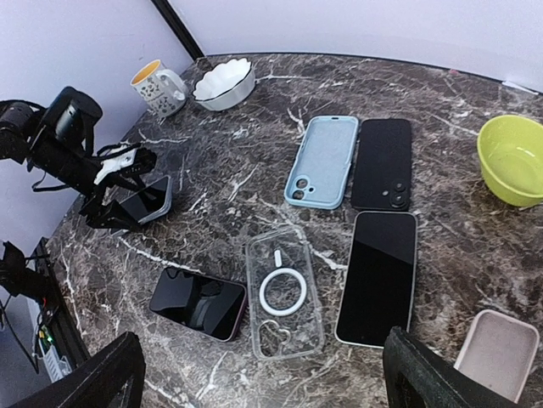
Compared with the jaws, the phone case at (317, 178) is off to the right.
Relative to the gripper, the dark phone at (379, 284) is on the right.
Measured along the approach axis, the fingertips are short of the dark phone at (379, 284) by 14.5 cm.
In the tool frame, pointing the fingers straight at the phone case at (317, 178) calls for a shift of 6.9 cm to the right and 4.3 cm down.
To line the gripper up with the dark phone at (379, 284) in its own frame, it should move 11.5 cm to the right and 9.9 cm down.
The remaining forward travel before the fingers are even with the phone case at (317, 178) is 28.8 cm.
